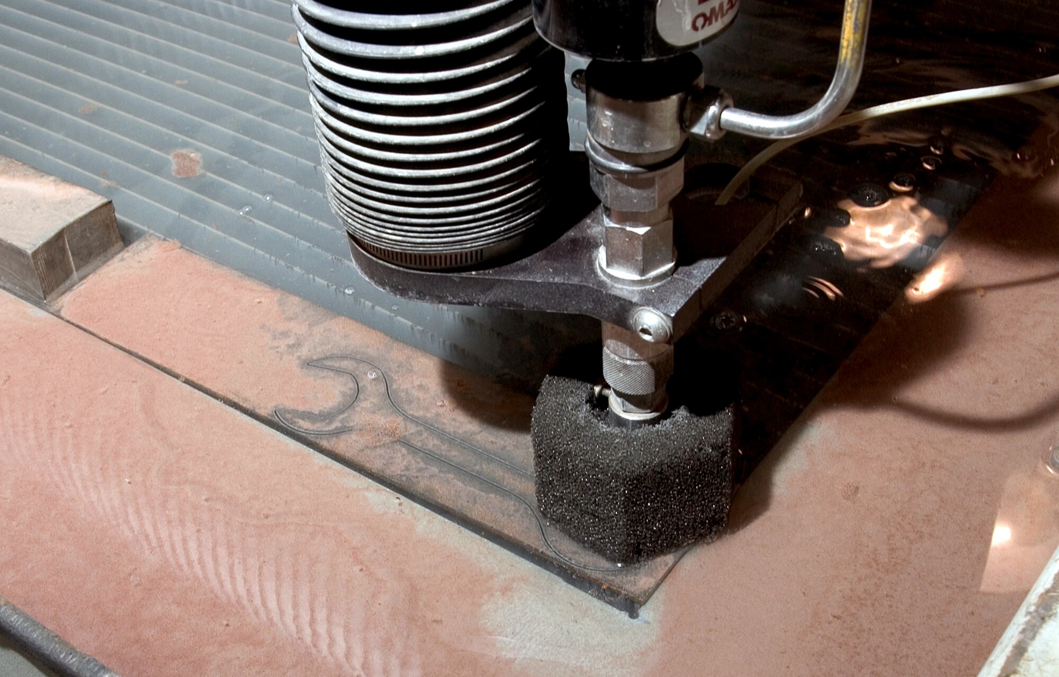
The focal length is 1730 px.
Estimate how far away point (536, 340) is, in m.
0.729
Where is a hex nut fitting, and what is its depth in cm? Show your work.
Pixel: (637, 187)
Opposite edges: (592, 190), (683, 183)
Size in the image = sqrt((683 - 592)^2 + (190 - 183)^2) = 91 px
Real size: about 3.0 cm
Distance = focal length * real size / size in the image = 1730 * 3.0 / 91 = 57.0 cm
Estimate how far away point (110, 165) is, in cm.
87.2
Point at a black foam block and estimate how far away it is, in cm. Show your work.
Pixel: (630, 473)
Opposite edges: (532, 444), (729, 501)
Size in the image = sqrt((729 - 532)^2 + (501 - 444)^2) = 205 px
Real size: about 7.5 cm
Distance = focal length * real size / size in the image = 1730 * 7.5 / 205 = 63.3 cm
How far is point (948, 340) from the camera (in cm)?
71.6
